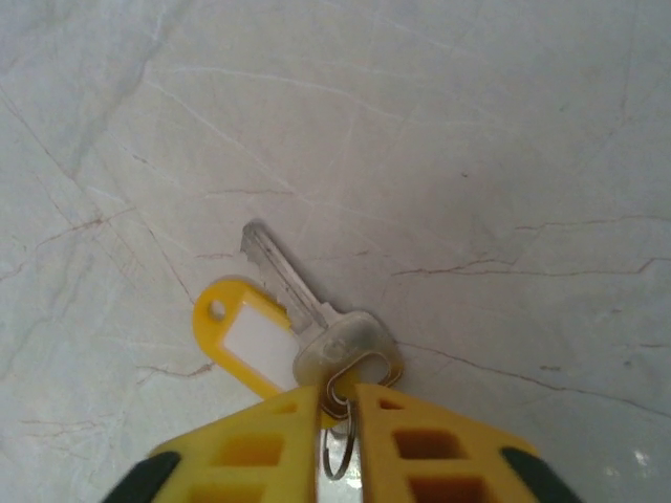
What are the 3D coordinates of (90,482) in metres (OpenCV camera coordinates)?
(-0.076, 0.073, 0.129)

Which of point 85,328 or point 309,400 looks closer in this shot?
point 309,400

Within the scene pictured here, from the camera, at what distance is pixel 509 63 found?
87 millimetres

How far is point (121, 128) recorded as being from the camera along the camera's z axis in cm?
11.7

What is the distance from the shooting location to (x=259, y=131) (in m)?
0.10

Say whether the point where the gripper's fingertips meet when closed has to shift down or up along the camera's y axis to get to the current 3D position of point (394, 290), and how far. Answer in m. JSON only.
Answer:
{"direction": "up", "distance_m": 0.026}

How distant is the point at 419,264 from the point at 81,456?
0.401 feet

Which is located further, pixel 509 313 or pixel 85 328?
pixel 85 328

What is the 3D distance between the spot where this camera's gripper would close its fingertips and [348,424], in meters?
0.01

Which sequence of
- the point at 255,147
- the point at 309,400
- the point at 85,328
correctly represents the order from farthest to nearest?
the point at 85,328
the point at 255,147
the point at 309,400

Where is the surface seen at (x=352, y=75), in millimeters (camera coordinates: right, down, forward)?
(5, -42, 96)

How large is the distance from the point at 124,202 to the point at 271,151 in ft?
0.16

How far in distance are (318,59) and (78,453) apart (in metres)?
0.14

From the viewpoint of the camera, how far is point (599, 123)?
8.2cm

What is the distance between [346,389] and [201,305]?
0.04 meters

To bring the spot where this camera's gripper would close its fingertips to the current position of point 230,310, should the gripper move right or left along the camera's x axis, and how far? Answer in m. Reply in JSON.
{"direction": "left", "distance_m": 0.028}

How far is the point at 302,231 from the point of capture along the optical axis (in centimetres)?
10.3

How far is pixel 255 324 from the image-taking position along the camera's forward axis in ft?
0.35

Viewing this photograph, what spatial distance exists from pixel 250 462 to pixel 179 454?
0.01 m

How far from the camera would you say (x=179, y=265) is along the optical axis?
11.4 centimetres

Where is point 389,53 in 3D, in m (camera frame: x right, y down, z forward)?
(0.013, -0.045, 0.094)

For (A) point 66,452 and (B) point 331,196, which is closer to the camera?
(B) point 331,196

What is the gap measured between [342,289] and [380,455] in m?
0.04

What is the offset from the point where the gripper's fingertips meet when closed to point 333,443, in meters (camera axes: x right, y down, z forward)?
(-0.001, 0.013, 0.011)

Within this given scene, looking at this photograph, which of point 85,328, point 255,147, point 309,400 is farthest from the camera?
point 85,328

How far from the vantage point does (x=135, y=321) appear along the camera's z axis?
119 millimetres

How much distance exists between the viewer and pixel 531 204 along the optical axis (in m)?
0.09
